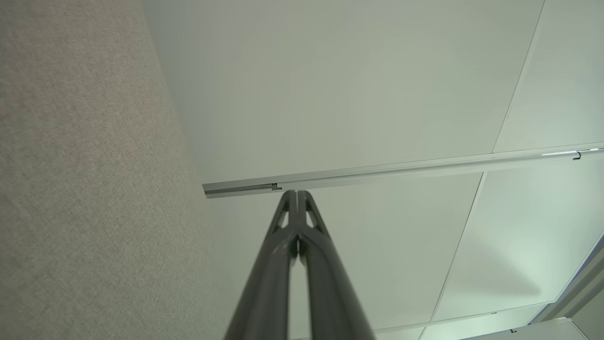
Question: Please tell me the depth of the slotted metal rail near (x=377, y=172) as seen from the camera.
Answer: 67.5 cm.

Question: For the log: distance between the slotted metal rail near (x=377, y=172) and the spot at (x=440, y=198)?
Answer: 24.2 cm.

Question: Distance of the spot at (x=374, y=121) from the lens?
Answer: 60.0 cm.

